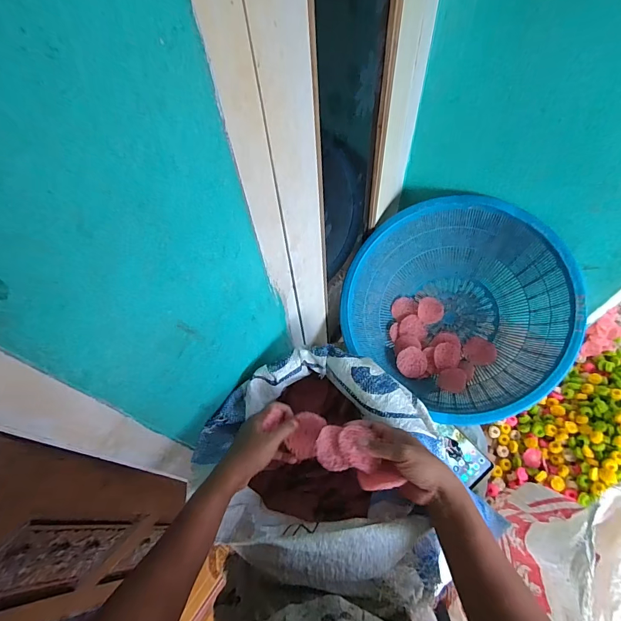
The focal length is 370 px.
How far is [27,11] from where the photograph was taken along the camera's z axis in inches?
7.46

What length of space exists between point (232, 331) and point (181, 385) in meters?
0.09

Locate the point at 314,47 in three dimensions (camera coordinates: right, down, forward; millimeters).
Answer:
(5, -251, 366)

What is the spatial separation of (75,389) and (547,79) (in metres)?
0.72

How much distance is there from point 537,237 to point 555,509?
1.859 feet

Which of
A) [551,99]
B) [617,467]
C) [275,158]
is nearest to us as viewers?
[275,158]

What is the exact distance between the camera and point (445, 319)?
85.3cm

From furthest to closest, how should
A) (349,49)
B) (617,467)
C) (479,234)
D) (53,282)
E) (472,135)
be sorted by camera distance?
(617,467) > (479,234) > (472,135) > (349,49) > (53,282)

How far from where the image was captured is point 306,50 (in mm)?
360

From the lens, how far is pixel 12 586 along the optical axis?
1.816 feet

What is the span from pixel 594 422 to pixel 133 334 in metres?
1.57

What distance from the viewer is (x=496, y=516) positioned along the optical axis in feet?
2.07

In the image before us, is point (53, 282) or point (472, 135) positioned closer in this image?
point (53, 282)

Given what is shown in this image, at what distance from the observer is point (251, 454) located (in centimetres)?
45.9

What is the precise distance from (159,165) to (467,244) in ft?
2.33

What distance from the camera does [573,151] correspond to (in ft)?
1.90

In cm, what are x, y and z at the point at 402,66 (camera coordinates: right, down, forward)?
(13.4, -35.1, 54.3)

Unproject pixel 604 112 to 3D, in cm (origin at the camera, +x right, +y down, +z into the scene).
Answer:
(42.0, -28.1, 51.8)

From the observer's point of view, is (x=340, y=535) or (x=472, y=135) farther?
(x=472, y=135)

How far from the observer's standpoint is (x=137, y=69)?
24.1cm

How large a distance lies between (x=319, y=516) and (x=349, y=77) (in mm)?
622

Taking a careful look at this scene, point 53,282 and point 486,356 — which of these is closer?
point 53,282

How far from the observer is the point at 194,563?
15.90 inches
